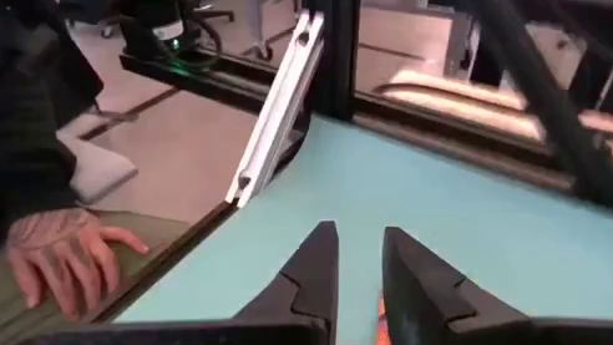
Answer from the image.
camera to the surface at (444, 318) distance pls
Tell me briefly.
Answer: In camera coordinates, the surface at (444, 318) has a depth of 62 millimeters.
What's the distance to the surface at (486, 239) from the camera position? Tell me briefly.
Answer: In camera coordinates, the surface at (486, 239) has a depth of 247 millimeters.
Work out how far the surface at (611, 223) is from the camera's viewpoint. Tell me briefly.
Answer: From where the picture was taken, the surface at (611, 223) is about 249 millimeters away.
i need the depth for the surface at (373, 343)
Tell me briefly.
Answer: The surface at (373, 343) appears at a camera distance of 201 millimeters.
